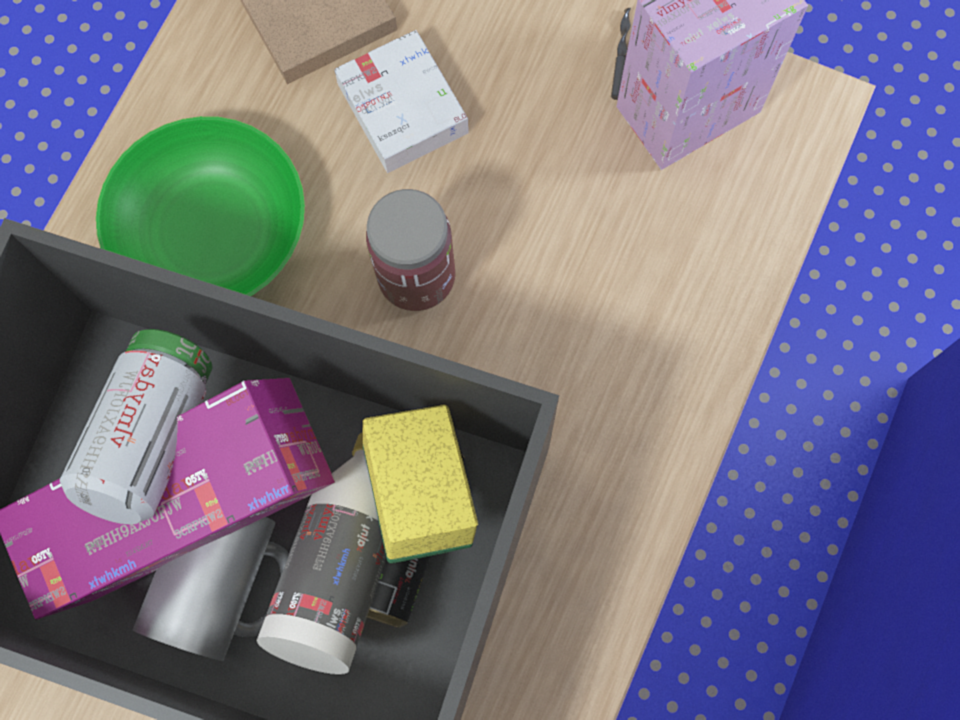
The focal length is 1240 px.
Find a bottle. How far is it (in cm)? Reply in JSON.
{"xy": [329, 575], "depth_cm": 79.3}
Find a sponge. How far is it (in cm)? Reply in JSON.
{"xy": [418, 483], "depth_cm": 78.8}
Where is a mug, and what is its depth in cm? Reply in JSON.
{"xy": [208, 592], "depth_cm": 83.5}
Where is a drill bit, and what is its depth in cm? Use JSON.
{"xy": [621, 54], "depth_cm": 101.6}
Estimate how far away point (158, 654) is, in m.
0.899
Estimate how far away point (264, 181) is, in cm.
98.5
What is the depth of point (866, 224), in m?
1.648
